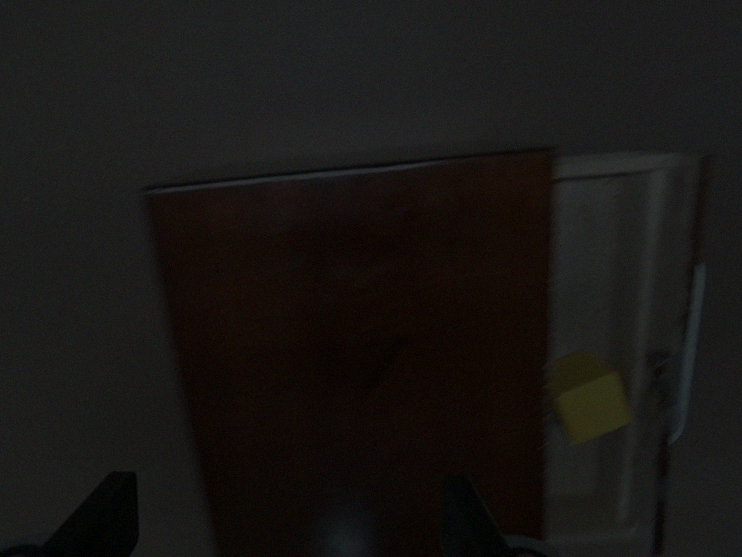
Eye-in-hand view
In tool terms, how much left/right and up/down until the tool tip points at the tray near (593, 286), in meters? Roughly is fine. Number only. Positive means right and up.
[+0.25, +0.04]
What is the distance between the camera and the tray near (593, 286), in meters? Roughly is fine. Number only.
0.45
